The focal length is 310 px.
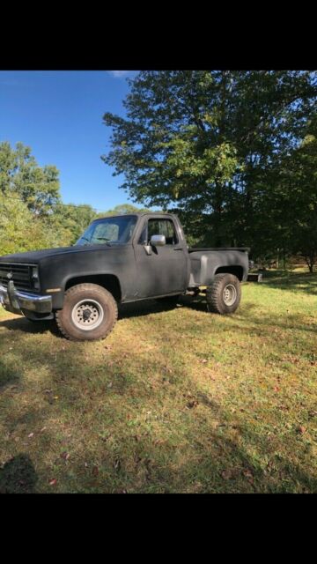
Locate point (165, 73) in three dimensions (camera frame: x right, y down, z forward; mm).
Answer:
(344, -10850, 16000)

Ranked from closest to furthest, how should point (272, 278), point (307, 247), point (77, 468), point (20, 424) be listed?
point (77, 468), point (20, 424), point (272, 278), point (307, 247)

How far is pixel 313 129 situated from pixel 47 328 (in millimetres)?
13697

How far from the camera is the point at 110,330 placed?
15.3ft

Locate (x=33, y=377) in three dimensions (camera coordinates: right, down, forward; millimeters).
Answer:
(-1418, 1080, 3471)

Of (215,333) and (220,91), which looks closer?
(215,333)

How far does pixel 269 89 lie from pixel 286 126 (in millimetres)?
1861

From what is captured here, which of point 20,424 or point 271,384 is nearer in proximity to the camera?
point 20,424

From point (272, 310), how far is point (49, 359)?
4.58 meters

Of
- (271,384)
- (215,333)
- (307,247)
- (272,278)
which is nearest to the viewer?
(271,384)

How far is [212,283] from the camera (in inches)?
243

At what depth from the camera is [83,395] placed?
305cm

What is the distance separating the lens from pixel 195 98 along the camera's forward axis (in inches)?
625

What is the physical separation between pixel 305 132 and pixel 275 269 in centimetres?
897

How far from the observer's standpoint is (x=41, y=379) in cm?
343

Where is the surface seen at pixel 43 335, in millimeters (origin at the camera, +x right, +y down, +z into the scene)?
(-1827, 847, 4883)

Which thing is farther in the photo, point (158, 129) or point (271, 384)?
point (158, 129)

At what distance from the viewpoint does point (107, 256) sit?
4.67 m

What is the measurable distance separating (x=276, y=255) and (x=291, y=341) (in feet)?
44.7

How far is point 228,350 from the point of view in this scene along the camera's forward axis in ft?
13.6

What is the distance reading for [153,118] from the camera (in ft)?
55.0

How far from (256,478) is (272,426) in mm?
640

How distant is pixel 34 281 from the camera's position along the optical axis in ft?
14.0
